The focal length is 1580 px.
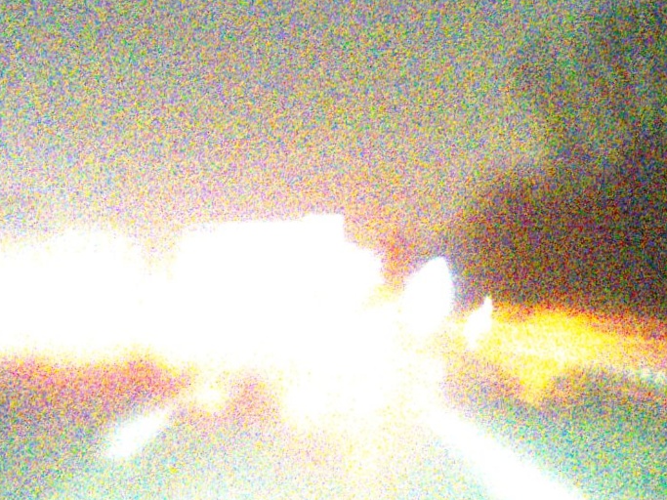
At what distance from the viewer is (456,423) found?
2053 cm

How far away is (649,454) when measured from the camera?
673 inches

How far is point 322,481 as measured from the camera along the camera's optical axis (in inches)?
538

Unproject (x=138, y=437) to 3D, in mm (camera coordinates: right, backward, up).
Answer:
(-2254, -18193, -2067)

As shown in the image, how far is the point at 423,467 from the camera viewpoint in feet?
48.2

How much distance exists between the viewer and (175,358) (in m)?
51.3

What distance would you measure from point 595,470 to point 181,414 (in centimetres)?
813

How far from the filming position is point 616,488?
44.4ft

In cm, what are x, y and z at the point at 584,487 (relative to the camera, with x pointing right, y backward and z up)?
(214, -1339, -194)

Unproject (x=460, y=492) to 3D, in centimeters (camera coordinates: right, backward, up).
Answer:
(106, -1307, -193)

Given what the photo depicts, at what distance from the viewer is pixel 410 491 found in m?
13.3

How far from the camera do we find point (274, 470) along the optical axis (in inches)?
557

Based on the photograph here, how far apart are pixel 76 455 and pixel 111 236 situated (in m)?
40.0

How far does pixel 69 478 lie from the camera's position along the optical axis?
1408 centimetres
